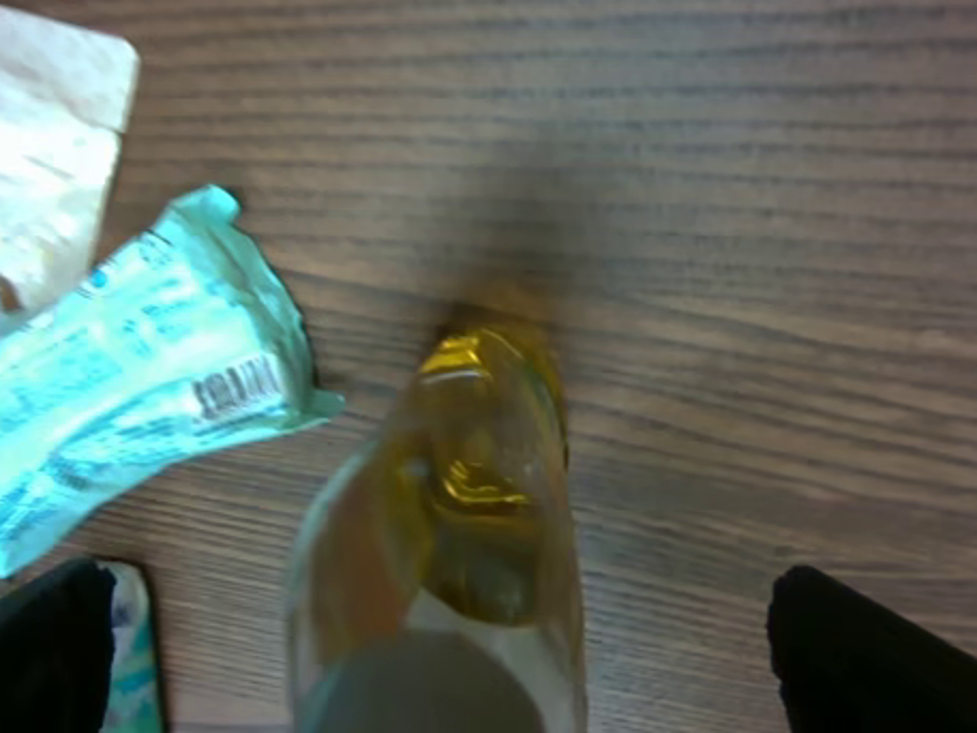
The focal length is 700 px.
1. jaws right of the barcode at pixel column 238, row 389?
Yep
2. So if the arm pushes the gripper 82 mm forward, do the fingertips end up past the teal packet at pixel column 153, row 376 or not?
Nope
3. Should the gripper move to the right or to the left in order to line up with the teal packet?
Left
4. If the gripper moves 60 mm forward, will its fingertips overshoot the barcode?
Nope
